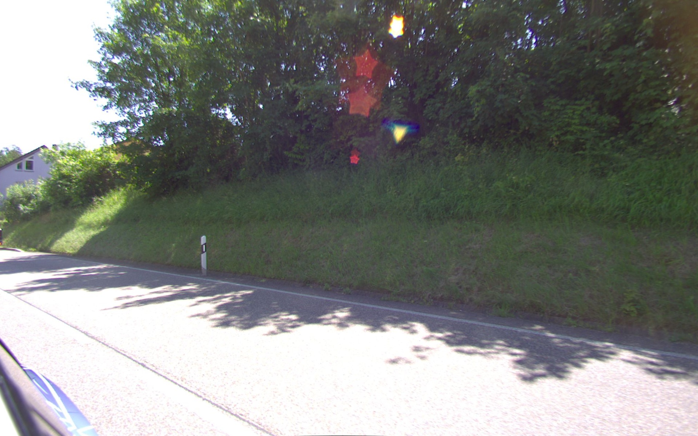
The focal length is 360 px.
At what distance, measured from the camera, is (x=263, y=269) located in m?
9.84

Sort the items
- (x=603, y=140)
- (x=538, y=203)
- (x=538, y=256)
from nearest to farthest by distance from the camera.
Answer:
(x=538, y=256)
(x=538, y=203)
(x=603, y=140)

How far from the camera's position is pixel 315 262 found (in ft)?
29.7

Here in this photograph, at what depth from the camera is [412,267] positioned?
7.41 metres

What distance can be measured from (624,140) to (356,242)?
6203 millimetres

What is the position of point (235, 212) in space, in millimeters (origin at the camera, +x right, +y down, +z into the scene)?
(-3896, -138, 13109)

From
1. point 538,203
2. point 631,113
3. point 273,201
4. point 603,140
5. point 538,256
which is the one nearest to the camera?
point 538,256

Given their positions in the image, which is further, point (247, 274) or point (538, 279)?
point (247, 274)

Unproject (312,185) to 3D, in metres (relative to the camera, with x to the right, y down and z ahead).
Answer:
(-1.09, -1.03, 12.52)

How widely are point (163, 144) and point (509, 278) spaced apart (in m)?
19.2

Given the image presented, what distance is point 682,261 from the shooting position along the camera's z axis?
5290 millimetres

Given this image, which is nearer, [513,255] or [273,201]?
[513,255]

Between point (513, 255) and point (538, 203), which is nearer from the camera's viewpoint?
point (513, 255)

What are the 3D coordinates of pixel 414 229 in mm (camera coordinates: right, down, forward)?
(1641, 279, 8410)

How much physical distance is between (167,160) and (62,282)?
10.2 m

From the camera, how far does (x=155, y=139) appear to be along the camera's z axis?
18926 millimetres

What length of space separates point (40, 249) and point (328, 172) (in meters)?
18.2

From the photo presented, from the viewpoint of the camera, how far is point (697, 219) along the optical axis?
561cm

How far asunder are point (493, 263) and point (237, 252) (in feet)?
24.1

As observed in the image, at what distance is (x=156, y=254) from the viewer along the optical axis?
13535 mm

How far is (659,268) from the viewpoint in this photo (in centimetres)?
538

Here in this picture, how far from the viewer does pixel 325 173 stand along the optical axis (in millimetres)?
12918

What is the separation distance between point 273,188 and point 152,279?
18.0ft
